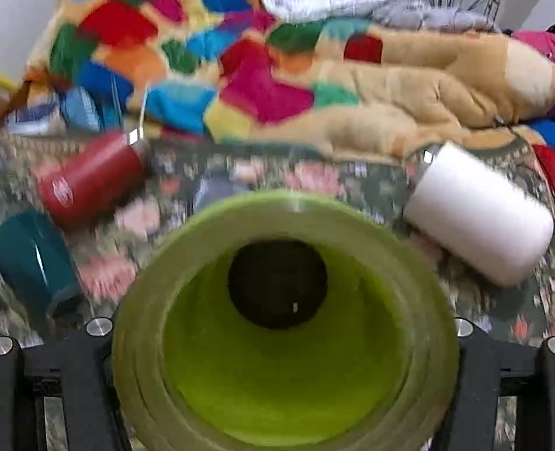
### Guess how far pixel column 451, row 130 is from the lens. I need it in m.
0.552 m

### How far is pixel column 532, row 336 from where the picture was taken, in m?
0.270 m

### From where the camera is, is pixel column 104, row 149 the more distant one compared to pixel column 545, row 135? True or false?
False

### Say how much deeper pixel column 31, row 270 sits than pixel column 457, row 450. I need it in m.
0.189 m

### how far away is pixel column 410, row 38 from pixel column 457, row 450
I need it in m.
0.772 m

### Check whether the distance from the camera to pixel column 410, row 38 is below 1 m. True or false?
True

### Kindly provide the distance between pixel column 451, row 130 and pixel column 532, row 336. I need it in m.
0.398 m

